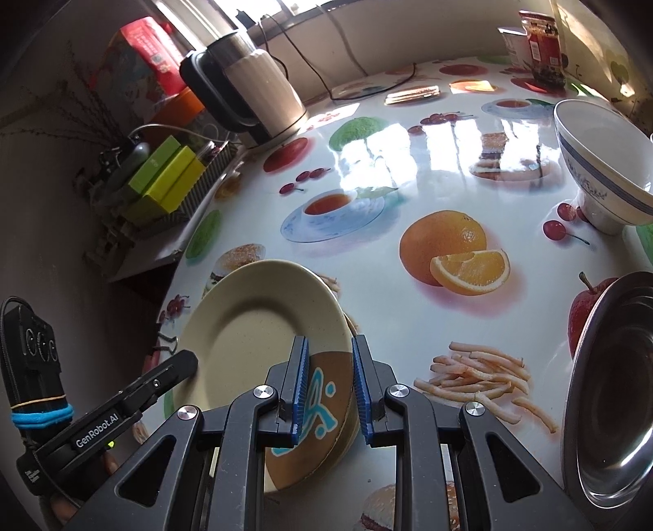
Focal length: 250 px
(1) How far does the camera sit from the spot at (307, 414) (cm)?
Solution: approximately 10.8 centimeters
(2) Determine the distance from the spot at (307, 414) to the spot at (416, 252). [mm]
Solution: approximately 127 millimeters
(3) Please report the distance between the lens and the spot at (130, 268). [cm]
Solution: approximately 55.9 centimeters
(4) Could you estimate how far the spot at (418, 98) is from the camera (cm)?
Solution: approximately 28.7 centimeters
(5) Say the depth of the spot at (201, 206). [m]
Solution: approximately 0.446 meters
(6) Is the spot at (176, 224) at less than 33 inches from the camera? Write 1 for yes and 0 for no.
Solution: 1
